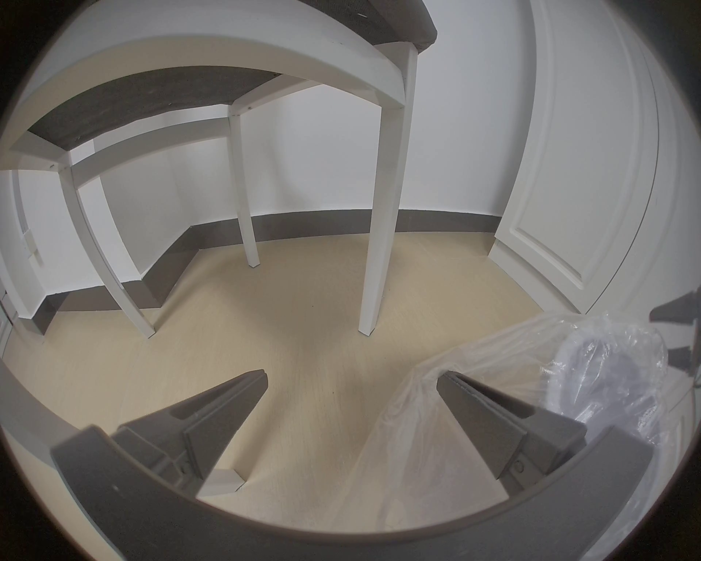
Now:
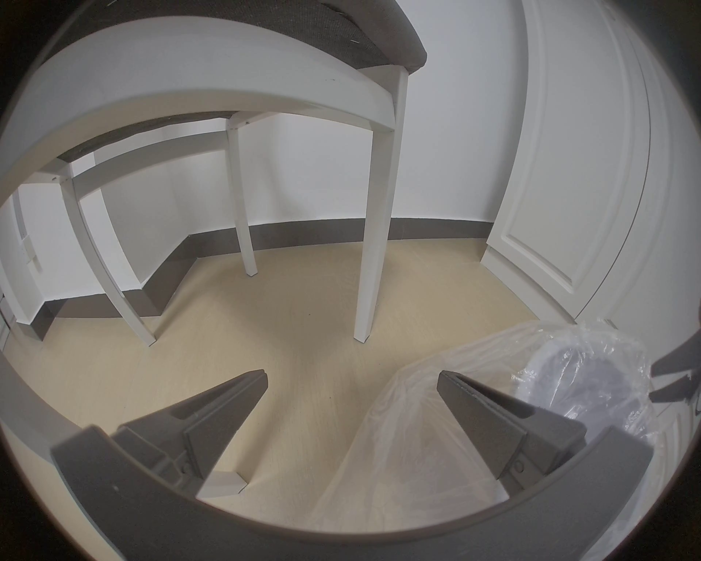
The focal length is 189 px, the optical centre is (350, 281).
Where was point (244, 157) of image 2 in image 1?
[246, 146]
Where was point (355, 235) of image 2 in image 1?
[361, 227]
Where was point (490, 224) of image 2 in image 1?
[498, 218]
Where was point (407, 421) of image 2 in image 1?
[413, 419]
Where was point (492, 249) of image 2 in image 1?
[500, 242]
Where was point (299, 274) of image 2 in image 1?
[303, 265]
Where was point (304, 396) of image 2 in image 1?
[306, 391]
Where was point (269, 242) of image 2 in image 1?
[272, 233]
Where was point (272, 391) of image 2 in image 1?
[273, 386]
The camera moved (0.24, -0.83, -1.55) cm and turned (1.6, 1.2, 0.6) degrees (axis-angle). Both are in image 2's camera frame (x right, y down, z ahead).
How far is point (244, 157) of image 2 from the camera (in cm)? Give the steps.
In image 1: (246, 146)
Lens distortion: too large to triangulate
Estimated depth ≈ 44.4 cm
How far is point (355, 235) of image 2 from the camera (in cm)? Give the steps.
In image 1: (361, 227)
Lens distortion: small
Corrected for the turn = (361, 227) rotated by (-1.6, -1.2, -0.6) degrees = (356, 233)
Shift in y = 233 - 235 = -2 px, too small to triangulate
Estimated depth ≈ 68.9 cm
